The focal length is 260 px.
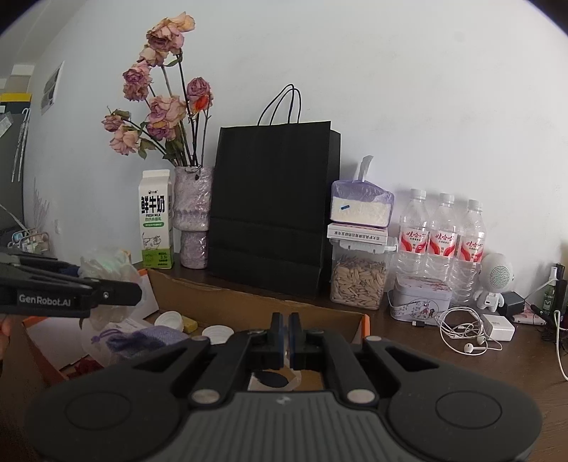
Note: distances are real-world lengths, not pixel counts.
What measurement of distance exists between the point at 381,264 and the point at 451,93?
1.328 ft

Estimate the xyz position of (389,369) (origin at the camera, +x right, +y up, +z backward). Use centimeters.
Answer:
(2.9, -3.2, -6.5)

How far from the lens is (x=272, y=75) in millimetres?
529

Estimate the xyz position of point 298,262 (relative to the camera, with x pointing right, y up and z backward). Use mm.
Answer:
(25, -12, -487)

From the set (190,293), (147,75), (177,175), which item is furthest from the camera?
(177,175)

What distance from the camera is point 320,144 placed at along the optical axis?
0.42m

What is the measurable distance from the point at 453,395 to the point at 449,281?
488mm

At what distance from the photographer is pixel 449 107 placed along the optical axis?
40.6 centimetres

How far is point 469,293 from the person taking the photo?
43.8cm

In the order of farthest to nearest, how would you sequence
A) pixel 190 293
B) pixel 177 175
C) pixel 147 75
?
pixel 177 175, pixel 147 75, pixel 190 293

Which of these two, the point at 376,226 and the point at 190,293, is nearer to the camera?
the point at 190,293

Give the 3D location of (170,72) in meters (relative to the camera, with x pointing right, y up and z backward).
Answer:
(-0.355, 0.571, -0.617)

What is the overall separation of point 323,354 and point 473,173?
54.2 cm

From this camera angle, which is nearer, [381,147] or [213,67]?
[381,147]

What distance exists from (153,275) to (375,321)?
36.1 cm

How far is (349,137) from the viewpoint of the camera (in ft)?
1.66

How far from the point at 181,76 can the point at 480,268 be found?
897mm

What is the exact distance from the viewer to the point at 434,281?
43.0cm

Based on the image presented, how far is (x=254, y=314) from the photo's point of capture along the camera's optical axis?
0.33 m

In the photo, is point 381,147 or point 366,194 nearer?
point 366,194

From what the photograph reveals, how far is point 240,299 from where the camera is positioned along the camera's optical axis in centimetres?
32.6

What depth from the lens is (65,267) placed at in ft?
0.58

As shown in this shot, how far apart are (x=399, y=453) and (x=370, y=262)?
0.42 metres
